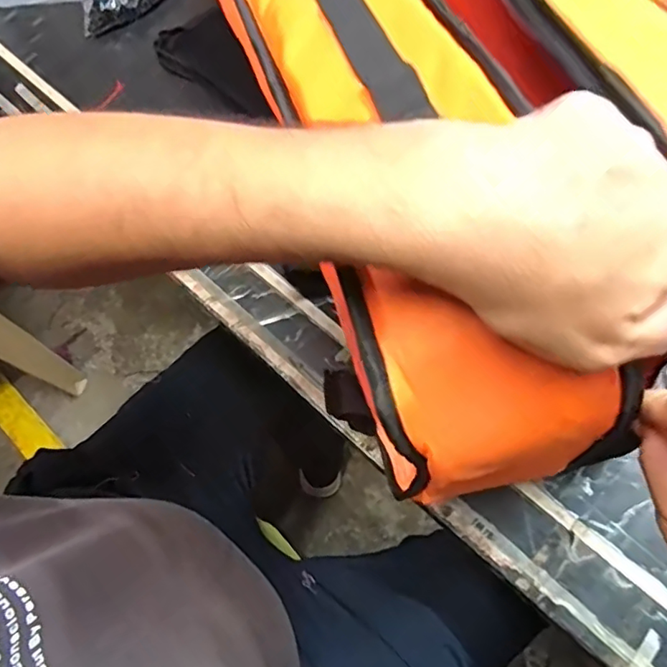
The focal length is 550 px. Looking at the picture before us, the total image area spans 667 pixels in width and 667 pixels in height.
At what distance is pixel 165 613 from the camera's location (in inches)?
11.95

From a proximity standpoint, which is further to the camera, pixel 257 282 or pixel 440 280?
pixel 257 282

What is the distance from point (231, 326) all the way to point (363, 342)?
1.150 feet

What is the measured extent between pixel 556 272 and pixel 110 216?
163mm

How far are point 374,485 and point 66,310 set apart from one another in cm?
90.7

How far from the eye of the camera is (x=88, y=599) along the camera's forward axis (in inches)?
10.44

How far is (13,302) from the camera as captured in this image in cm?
140.8

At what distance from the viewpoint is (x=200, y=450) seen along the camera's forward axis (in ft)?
2.226

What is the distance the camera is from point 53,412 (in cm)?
129.5

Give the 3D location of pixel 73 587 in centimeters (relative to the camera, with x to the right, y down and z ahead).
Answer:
(-13.0, 12.7, 26.2)

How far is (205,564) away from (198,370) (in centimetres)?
34.4

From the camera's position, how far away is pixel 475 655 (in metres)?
0.610

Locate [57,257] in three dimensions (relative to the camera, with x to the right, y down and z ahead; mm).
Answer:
(-123, -33, 236)

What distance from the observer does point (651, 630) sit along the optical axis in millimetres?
469

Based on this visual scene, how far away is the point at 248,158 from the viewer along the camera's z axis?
0.647ft

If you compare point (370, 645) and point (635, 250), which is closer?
point (635, 250)

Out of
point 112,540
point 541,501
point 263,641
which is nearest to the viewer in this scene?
point 112,540

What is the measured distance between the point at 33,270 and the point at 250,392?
18.41 inches

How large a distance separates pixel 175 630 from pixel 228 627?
0.161ft

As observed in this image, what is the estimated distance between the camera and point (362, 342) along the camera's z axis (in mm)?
249

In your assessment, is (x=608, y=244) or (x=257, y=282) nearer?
(x=608, y=244)

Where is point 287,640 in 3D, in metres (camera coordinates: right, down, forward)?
(-0.035, 0.228, 0.397)

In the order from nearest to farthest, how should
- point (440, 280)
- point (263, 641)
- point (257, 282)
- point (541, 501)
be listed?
point (440, 280) → point (263, 641) → point (541, 501) → point (257, 282)
